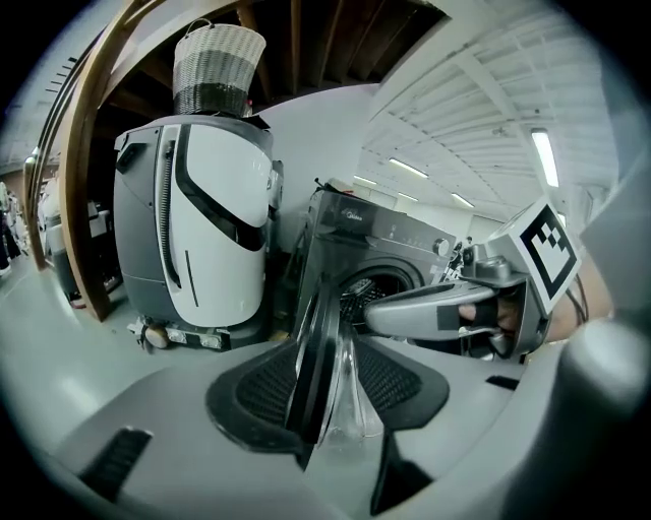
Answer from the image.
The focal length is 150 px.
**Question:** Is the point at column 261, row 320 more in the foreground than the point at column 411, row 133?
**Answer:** Yep.

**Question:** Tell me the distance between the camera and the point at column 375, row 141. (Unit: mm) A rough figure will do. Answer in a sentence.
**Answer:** The distance between the lens and the point at column 375, row 141 is 2971 mm.

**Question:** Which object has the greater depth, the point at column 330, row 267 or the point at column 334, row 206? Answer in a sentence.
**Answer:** In terms of distance to the camera, between the point at column 330, row 267 and the point at column 334, row 206 the larger belongs to the point at column 330, row 267.

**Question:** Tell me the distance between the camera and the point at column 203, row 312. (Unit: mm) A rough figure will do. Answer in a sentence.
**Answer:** Seen from the camera, the point at column 203, row 312 lies at a depth of 532 mm.

